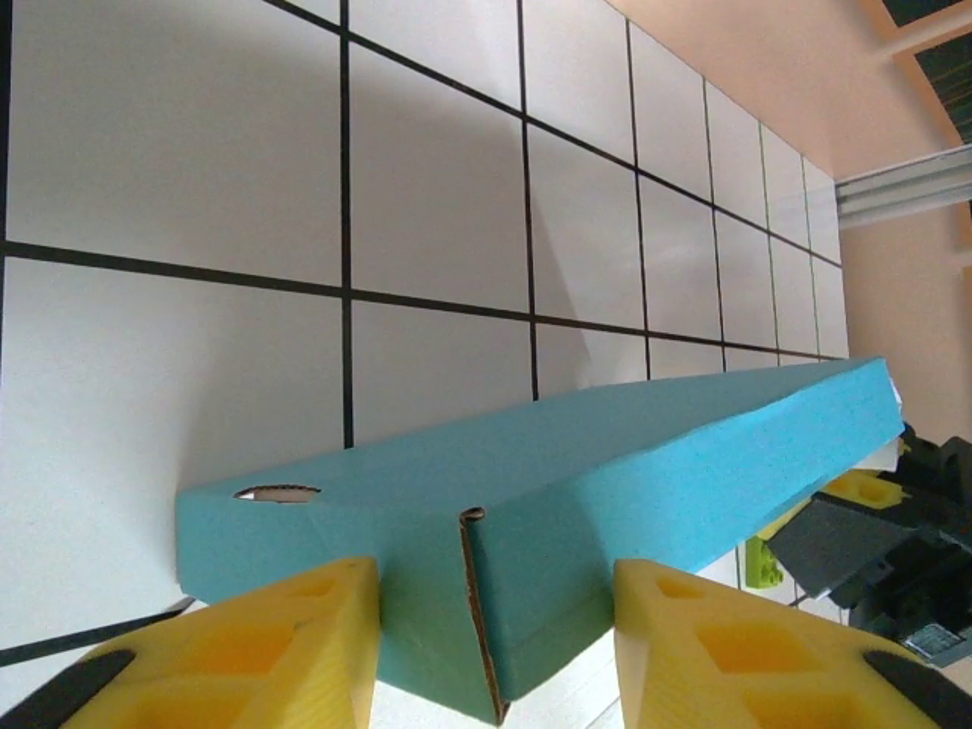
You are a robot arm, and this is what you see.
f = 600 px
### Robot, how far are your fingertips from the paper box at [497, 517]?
Around 1.5 centimetres to the paper box at [497, 517].

